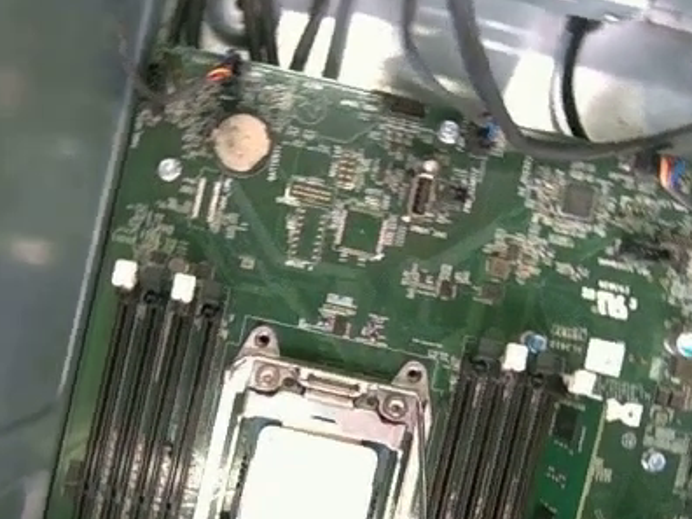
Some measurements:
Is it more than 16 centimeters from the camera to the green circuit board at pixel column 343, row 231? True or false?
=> true
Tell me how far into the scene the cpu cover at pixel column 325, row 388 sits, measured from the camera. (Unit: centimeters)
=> 24.2 centimeters
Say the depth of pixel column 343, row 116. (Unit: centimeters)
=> 25.4 centimeters
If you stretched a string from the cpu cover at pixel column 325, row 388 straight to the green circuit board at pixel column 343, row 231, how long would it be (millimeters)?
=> 56 millimeters
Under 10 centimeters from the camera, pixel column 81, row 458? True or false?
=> false
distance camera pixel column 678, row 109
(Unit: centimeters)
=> 27.5 centimeters
